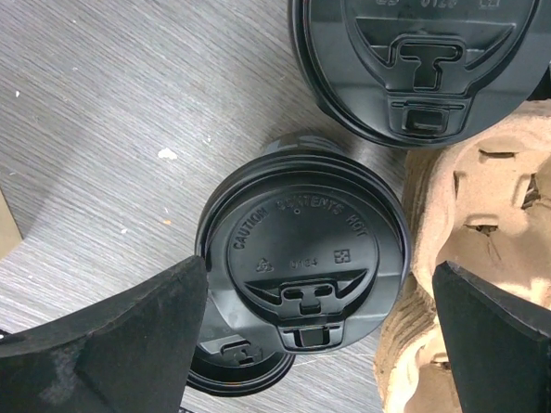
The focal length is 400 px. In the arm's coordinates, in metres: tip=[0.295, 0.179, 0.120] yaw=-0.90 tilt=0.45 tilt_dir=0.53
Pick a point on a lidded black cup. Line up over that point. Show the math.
Lidded black cup: pixel (301, 249)
Spot straight below the gripper: (317, 254)
Offset right in the picture ≈ -0.007 m
Offset up in the picture ≈ 0.003 m
Picture right, in the arm's axes = (cos(yaw), sin(yaw)) = (cos(-0.90), sin(-0.90)) = (0.622, -0.783)
Picture up, in the arm's axes = (-sin(yaw), cos(yaw)) = (0.783, 0.622)
Move = offset right × picture right + offset up × picture up = -0.007 × (0.622, -0.783) + 0.003 × (0.783, 0.622) = (-0.002, 0.007) m
Target = tip + move = (0.295, 0.179) + (-0.002, 0.007) = (0.293, 0.186) m
Length of the move = √((-0.002)² + 0.007²) = 0.007 m
Already lined up (within 0.02 m)? 0.007 < 0.02, so yes
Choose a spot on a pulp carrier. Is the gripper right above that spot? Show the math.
Pulp carrier: pixel (532, 194)
Spot straight below the gripper: (317, 254)
Offset right in the picture ≈ 0.124 m
Offset up in the picture ≈ -0.003 m
Picture right, in the arm's axes = (cos(yaw), sin(yaw)) = (cos(-0.90), sin(-0.90)) = (0.622, -0.783)
Picture up, in the arm's axes = (-sin(yaw), cos(yaw)) = (0.783, 0.622)
Move = offset right × picture right + offset up × picture up = 0.124 × (0.622, -0.783) + (-0.003) × (0.783, 0.622) = (0.075, -0.099) m
Target = tip + move = (0.295, 0.179) + (0.075, -0.099) = (0.370, 0.080) m
Length of the move = √(0.075² + (-0.099)²) = 0.124 m
Lined up (within 0.02 m)? 0.124 ≥ 0.02, so no
